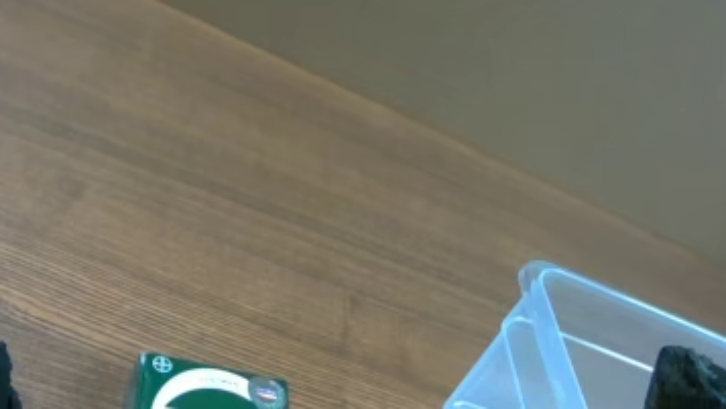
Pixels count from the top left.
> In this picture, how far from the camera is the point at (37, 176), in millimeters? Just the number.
342
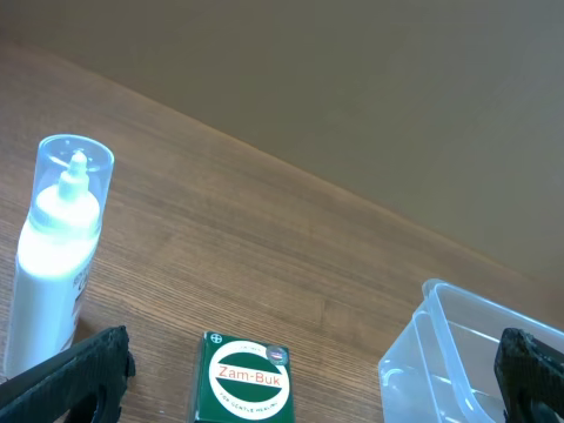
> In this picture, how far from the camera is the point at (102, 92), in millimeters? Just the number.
544
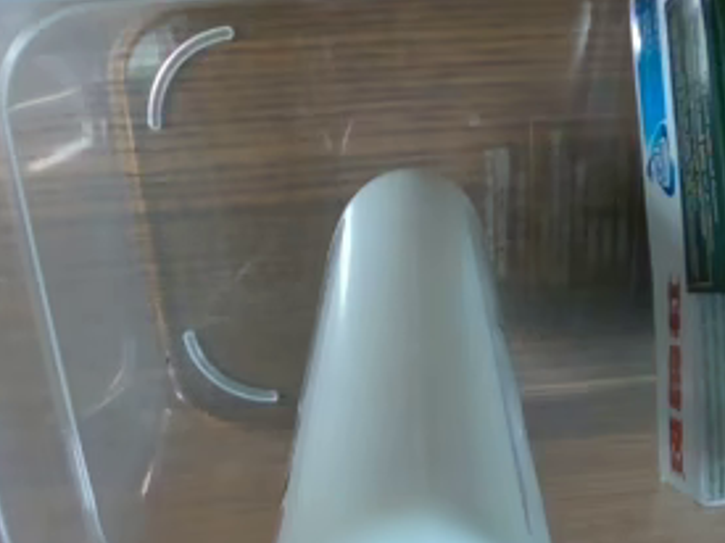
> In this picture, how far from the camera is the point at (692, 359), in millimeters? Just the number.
182
